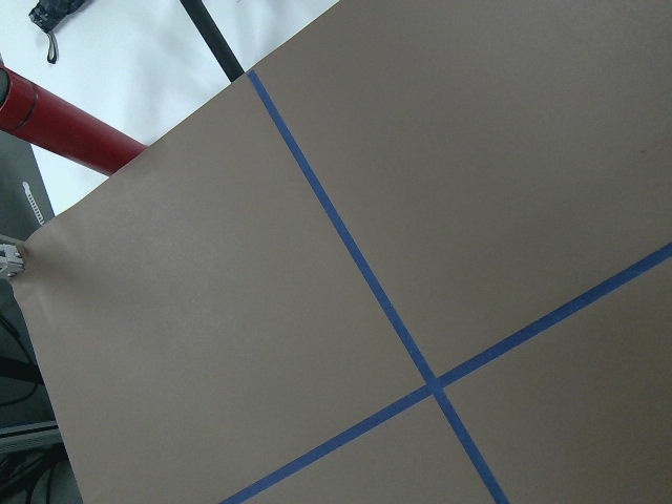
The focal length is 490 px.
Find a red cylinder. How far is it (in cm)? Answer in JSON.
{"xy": [36, 116], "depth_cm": 53.3}
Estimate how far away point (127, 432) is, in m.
0.529
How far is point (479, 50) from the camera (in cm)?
47.9
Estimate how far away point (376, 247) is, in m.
0.477
